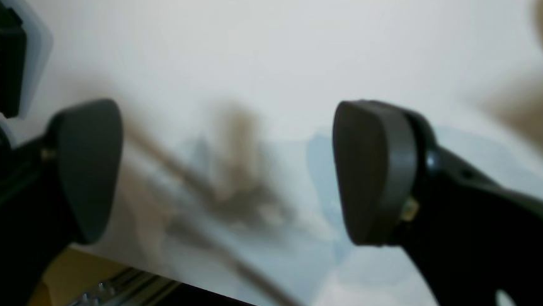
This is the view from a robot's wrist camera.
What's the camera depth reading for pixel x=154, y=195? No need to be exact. 12 inches
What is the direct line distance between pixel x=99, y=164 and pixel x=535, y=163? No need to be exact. 7 inches
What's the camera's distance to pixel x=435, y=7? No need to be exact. 7 inches
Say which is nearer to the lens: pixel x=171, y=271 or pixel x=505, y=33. pixel x=505, y=33
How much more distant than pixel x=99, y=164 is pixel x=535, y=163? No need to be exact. 3 inches
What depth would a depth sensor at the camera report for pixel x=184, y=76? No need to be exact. 10 inches
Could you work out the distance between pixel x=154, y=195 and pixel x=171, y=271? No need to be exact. 3 inches
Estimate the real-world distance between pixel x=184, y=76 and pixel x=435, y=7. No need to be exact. 7 inches
